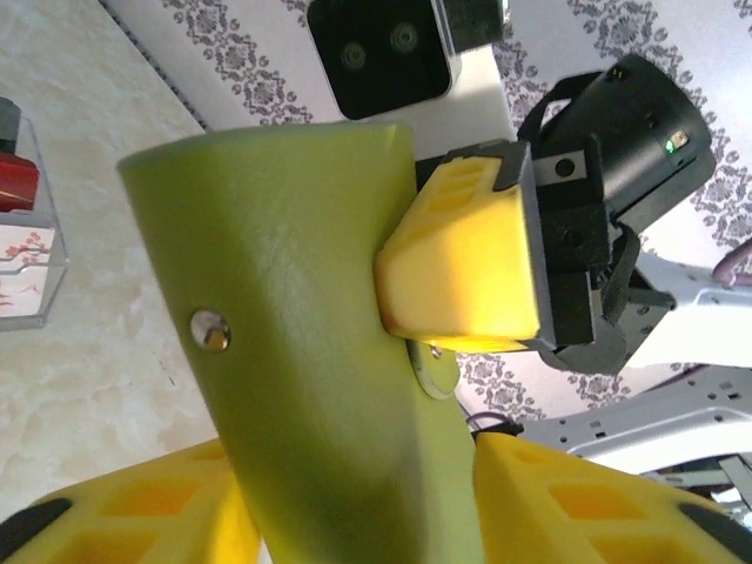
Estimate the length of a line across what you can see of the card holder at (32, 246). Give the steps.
True size: about 12.1 cm
Edge pixels: (34, 134), (34, 327)
Size in the image = 327 - 134 = 193 px
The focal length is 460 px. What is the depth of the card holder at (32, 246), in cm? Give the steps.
Distance from the camera = focal length * true size / size in the image = 460 * 12.1 / 193 = 28.8 cm
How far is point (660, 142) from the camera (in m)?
0.19
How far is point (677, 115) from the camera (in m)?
0.19
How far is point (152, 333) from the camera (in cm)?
35.4
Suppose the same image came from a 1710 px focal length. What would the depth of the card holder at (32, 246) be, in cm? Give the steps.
Distance from the camera = focal length * true size / size in the image = 1710 * 12.1 / 193 = 107.2 cm
